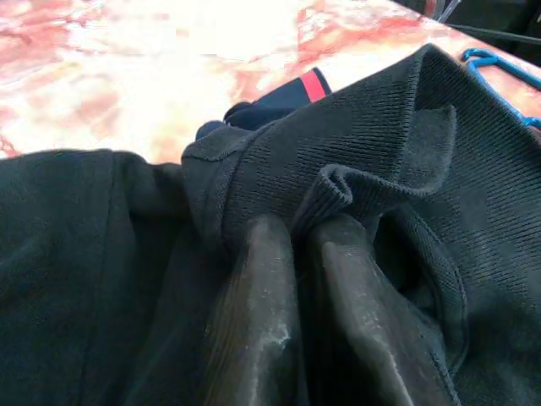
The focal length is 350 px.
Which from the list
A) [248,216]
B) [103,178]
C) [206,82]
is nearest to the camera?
[248,216]

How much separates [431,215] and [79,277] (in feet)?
0.352

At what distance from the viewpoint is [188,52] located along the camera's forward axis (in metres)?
0.397

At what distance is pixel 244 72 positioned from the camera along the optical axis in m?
0.362

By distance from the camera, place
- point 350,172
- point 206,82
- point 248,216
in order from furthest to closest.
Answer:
point 206,82 > point 248,216 > point 350,172

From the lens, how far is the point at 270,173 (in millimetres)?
95

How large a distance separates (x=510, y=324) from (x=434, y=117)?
0.059m

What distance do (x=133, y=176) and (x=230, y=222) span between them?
47 mm

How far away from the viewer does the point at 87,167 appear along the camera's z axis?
11.6cm

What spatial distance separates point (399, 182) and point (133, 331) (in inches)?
3.65

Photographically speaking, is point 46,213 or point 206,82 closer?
point 46,213

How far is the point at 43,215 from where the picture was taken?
10.5 cm

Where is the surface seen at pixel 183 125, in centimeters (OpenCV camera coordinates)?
(-7.8, -6.6, 30.0)

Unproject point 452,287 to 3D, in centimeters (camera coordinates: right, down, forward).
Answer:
(4.9, 2.3, 9.3)

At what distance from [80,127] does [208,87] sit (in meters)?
0.123

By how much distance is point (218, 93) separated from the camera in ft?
1.096

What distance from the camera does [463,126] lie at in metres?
0.095

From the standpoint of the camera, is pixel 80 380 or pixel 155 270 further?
pixel 155 270

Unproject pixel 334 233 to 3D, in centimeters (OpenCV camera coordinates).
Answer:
(1.2, 0.6, 6.9)

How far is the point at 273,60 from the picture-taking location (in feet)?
1.237

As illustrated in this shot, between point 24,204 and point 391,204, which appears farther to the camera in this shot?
point 24,204

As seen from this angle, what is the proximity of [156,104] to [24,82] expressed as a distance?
0.542 feet

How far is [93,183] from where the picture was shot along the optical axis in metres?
0.114
